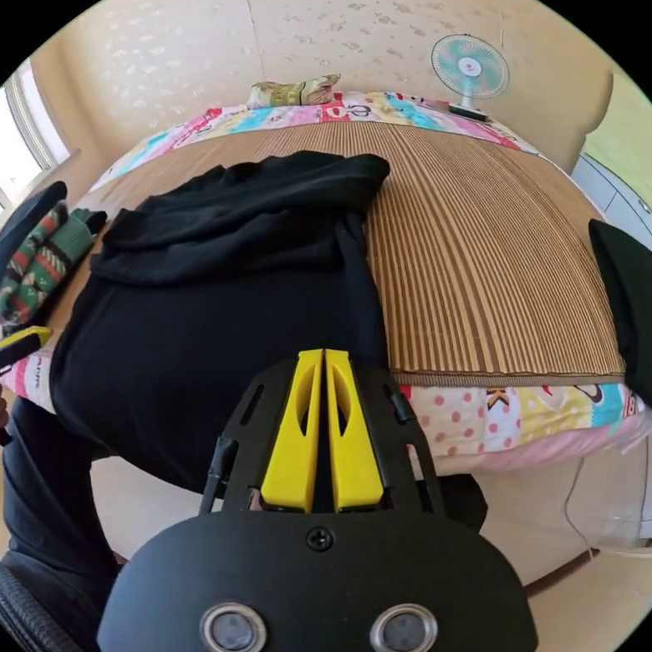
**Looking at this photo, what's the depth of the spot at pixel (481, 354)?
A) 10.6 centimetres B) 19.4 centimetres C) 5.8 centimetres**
B

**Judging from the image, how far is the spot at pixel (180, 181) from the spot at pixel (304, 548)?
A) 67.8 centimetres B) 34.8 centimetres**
A

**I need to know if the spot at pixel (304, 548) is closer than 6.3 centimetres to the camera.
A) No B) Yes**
B

